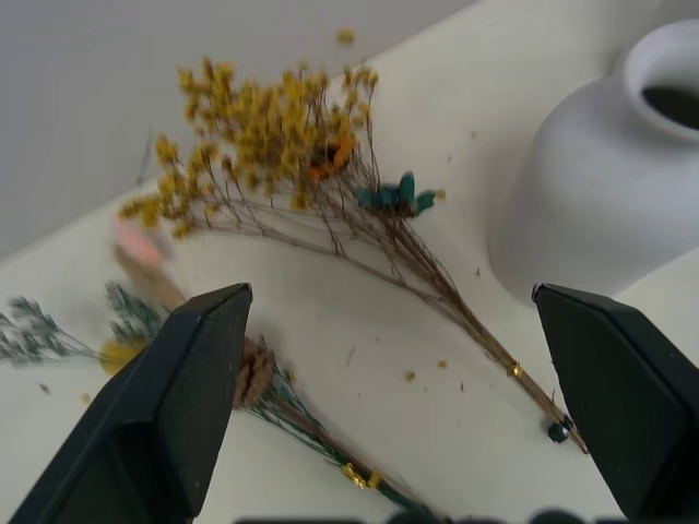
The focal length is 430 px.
The spot at pixel (484, 280) and the spot at pixel (652, 325): which of them is farther from the lens?
The spot at pixel (484, 280), it's more distant.

The spot at pixel (324, 444) and the spot at pixel (9, 239): which of them is farther from the lens?
The spot at pixel (9, 239), it's more distant.

The spot at pixel (569, 324) and the spot at pixel (275, 226): which of them is farther from the lens?
The spot at pixel (275, 226), it's more distant.

Need depth of the spot at pixel (261, 213) from the camera. Roughly is fine.
It's about 0.28 m away.

Distance between the spot at pixel (652, 325) and the spot at pixel (261, 213) please
Roughly is fine.
roughly 0.24 m

How far do you reckon the spot at pixel (324, 444) is from the spot at pixel (9, 239)? Roughly is fine.
0.26 m

Distance between the spot at pixel (484, 280) and the spot at pixel (275, 226) please
Roughly is fine.
Estimated: 0.13 m.

